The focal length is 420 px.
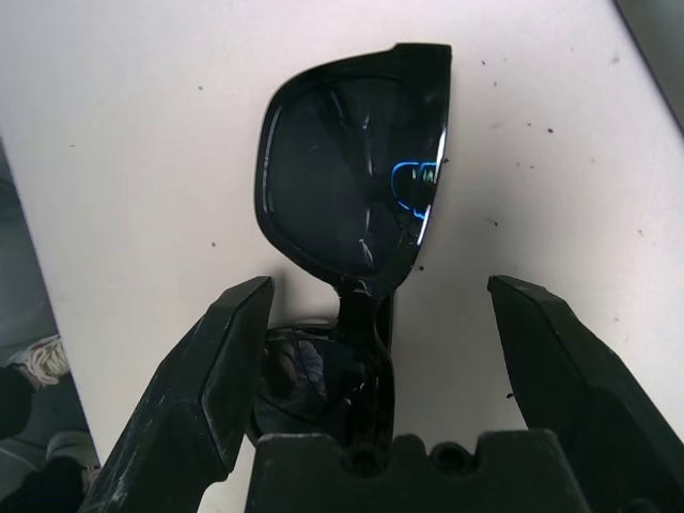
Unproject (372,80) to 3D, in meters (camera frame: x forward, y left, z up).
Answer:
(0.115, -0.010, 0.049)

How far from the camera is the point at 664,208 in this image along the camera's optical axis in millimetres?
139

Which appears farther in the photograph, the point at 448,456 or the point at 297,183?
the point at 297,183

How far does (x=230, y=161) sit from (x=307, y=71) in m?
0.036

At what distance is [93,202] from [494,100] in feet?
0.428

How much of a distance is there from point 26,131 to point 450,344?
15.5 centimetres

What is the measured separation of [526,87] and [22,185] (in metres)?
0.160

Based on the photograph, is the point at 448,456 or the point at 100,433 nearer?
the point at 448,456

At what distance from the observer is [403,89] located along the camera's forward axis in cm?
11.4

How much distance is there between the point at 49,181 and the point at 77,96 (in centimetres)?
2.8

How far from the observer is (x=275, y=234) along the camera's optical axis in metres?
0.126

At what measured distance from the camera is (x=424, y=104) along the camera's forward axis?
0.114 m

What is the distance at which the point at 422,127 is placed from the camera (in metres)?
0.114

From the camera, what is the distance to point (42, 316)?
296 mm

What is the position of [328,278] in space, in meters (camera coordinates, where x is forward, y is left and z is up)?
(0.125, 0.002, -0.006)

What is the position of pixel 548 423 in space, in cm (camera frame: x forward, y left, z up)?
(8.8, -4.5, -3.5)

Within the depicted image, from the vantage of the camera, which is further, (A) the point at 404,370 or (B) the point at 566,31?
(A) the point at 404,370

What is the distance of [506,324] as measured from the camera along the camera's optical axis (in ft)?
0.373

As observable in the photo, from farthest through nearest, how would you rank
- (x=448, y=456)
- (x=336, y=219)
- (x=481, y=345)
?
1. (x=481, y=345)
2. (x=336, y=219)
3. (x=448, y=456)

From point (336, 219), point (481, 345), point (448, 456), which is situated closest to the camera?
point (448, 456)

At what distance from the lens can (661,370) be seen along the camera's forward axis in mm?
157

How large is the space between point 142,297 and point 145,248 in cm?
1.8

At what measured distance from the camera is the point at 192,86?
126 millimetres
